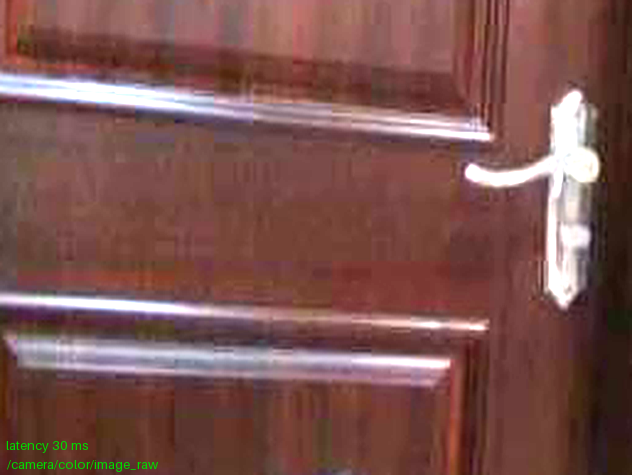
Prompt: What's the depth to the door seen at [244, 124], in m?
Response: 0.714

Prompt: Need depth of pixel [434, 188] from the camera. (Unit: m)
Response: 0.709

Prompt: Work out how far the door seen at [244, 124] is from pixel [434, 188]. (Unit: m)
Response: 0.167

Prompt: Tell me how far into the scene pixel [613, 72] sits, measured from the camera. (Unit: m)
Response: 0.684

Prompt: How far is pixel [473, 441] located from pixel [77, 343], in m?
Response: 0.346

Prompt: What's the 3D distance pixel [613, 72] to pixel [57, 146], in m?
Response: 0.476

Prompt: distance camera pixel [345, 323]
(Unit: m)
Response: 0.723

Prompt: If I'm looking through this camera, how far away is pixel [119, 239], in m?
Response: 0.728

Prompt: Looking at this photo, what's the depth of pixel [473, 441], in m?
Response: 0.726

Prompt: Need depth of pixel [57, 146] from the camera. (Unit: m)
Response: 0.724

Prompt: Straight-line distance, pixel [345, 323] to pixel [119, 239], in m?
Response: 0.196

